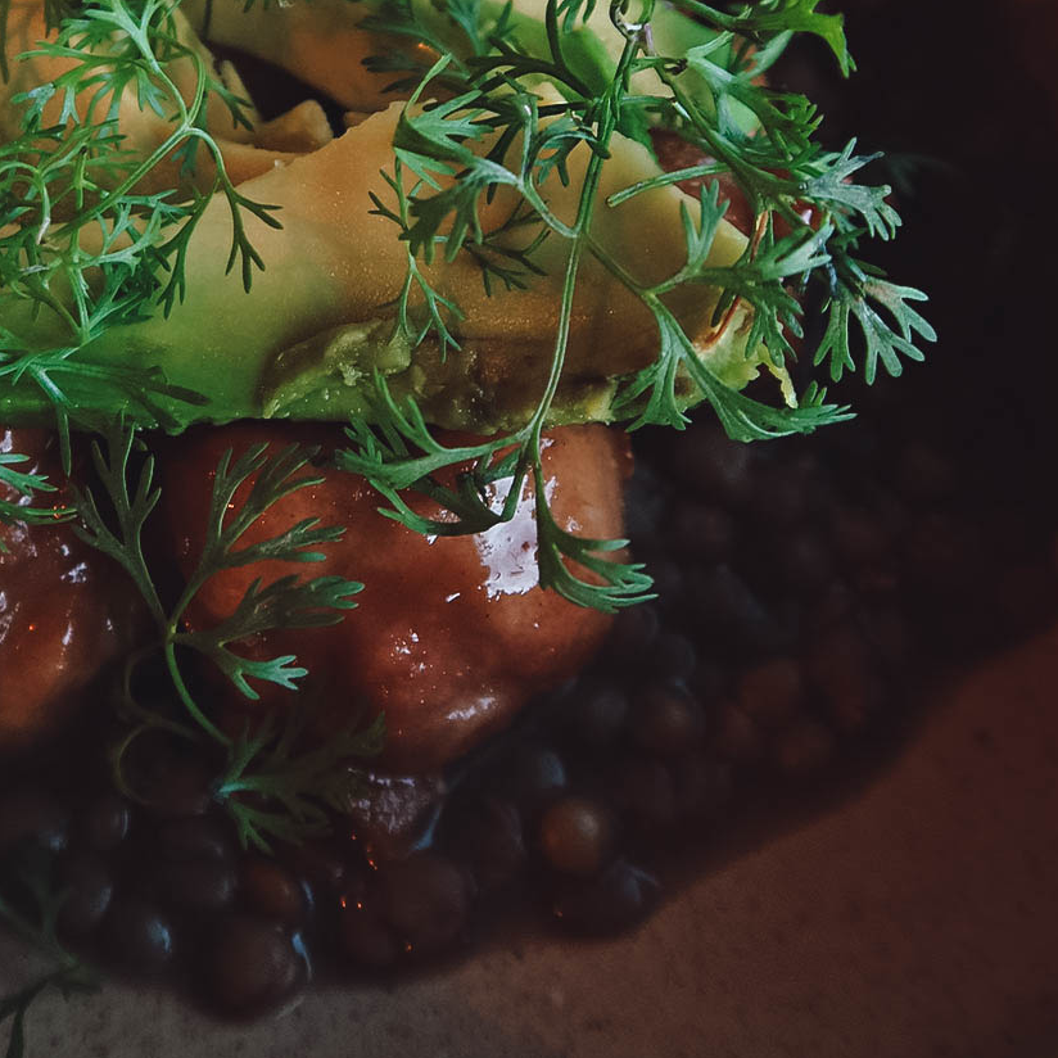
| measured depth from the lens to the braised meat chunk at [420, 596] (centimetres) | 18.1 |
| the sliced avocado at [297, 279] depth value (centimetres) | 17.3 |
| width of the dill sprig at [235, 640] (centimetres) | 2.1 |
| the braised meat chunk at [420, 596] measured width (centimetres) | 3.7 |
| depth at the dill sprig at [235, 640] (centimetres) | 17.6 |
